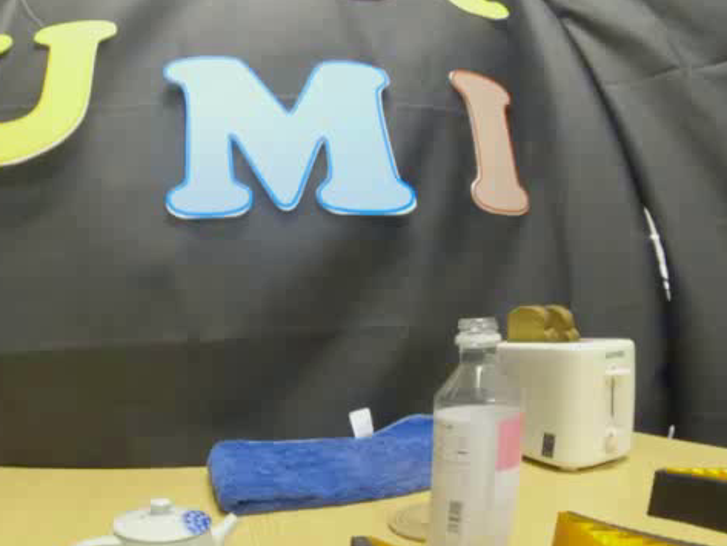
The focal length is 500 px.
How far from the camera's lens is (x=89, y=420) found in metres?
0.548

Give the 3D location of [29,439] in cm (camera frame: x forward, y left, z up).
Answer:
(51.2, 44.2, -25.1)

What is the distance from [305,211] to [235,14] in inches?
17.83

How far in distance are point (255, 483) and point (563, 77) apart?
109.6 cm

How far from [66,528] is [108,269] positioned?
391 mm

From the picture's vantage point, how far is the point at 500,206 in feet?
2.734

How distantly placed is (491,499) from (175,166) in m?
0.619

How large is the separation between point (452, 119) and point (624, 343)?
20.36 inches

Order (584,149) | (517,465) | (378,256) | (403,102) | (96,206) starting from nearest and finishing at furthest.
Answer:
1. (517,465)
2. (96,206)
3. (378,256)
4. (403,102)
5. (584,149)

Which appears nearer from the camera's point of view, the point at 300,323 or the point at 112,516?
the point at 112,516

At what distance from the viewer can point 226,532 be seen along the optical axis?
27.0 cm

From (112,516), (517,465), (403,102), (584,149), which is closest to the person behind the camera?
(517,465)

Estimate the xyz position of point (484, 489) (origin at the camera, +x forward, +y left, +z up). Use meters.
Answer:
(0.282, -0.087, -0.151)

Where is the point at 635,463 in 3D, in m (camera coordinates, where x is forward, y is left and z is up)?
(0.520, -0.371, -0.247)

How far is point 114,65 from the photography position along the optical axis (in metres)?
0.666

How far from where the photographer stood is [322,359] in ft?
2.217

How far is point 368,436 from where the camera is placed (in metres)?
0.678

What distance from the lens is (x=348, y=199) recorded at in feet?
2.405

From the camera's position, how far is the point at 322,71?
0.774 m

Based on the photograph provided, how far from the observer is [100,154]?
627 mm

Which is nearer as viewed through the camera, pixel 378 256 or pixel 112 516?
pixel 112 516

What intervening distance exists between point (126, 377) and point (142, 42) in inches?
24.70
